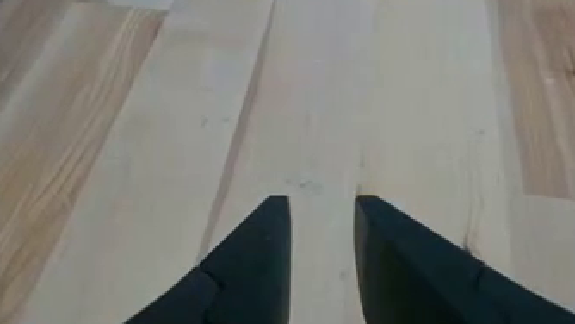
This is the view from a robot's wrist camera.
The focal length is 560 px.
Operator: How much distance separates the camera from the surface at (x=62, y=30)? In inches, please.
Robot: roughly 9.3 inches
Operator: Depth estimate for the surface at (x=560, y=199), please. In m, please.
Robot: roughly 0.183 metres
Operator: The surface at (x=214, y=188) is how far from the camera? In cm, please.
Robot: roughly 18.6 centimetres
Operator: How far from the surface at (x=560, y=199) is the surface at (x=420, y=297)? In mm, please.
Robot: roughly 131 millimetres
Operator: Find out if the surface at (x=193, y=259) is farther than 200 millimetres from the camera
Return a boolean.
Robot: false
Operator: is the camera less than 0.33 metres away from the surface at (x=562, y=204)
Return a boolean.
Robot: true
